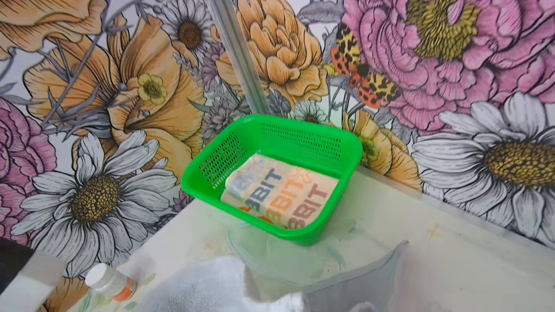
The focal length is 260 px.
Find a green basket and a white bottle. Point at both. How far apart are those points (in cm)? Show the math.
Green basket: pixel (265, 123), depth ≈ 67.9 cm
White bottle: pixel (110, 282), depth ≈ 49.9 cm
Difference across the image ≈ 41.5 cm
Depth difference = 67.9 - 49.9 = 18.0 cm
Straight-line distance = √(difference across the image² + depth difference²) = √(41.5² + 18.0²) = 45.2 cm
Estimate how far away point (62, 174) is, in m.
0.511
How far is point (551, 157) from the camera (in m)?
0.352
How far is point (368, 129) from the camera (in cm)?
56.4
